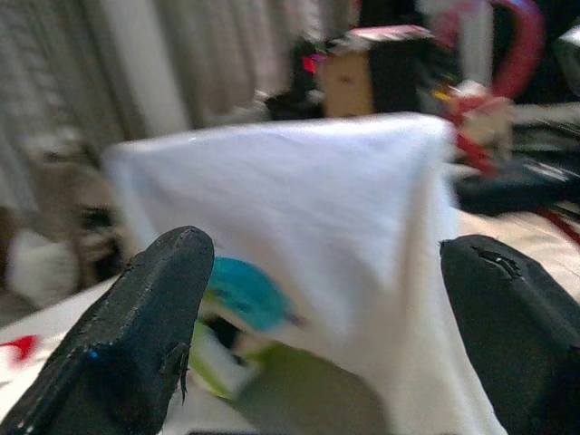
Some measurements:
So how far away from us is the surface at 517,352 in this picture? (in centimeters) Answer in JSON.
Answer:
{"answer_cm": 7.0}
So how far away from us is the surface at 209,411 in this picture? (in centimeters) Answer in JSON.
Answer:
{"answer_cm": 41.5}
So how far away from us is the surface at 239,384 in this picture? (in centimeters) Answer in JSON.
Answer:
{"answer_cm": 42.5}
So how far away from us is the surface at 252,132 in this picture? (in centimeters) Answer in JSON.
Answer:
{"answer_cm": 20.5}
So how far away from us is the surface at 178,199 in this picture? (in centimeters) Answer in JSON.
Answer:
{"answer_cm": 21.8}
So how far away from us is the surface at 497,280 in this picture? (in centimeters) Answer in JSON.
Answer:
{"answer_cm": 7.6}
Please tell me the depth of the surface at 482,262 as seen from the camera. (in centimeters) Answer in JSON.
Answer:
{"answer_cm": 8.2}
